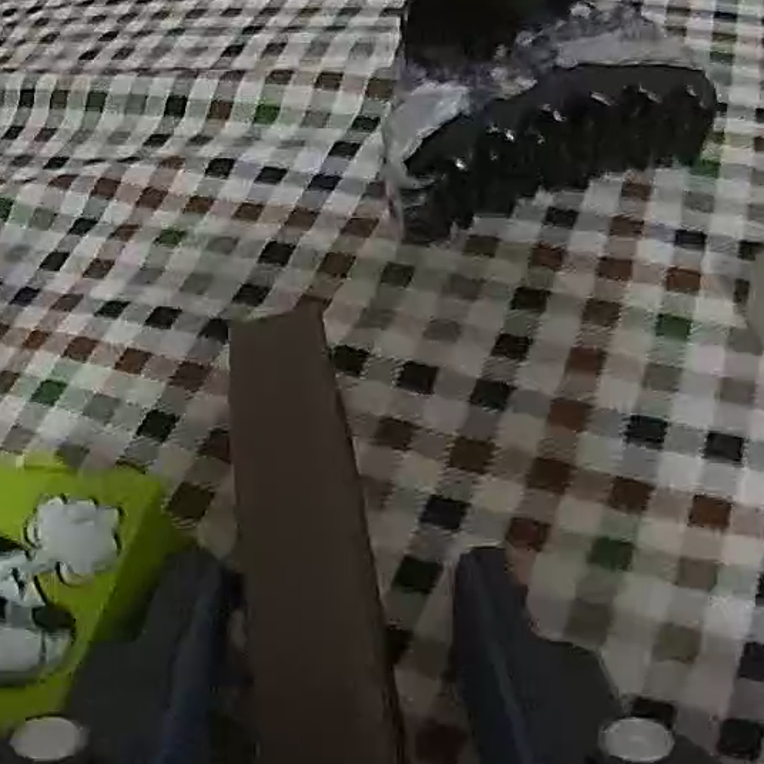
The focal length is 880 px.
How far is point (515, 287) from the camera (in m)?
0.16
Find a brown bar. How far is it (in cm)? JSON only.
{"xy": [325, 711], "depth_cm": 9.2}
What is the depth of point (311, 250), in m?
0.18
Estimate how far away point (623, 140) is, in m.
0.16
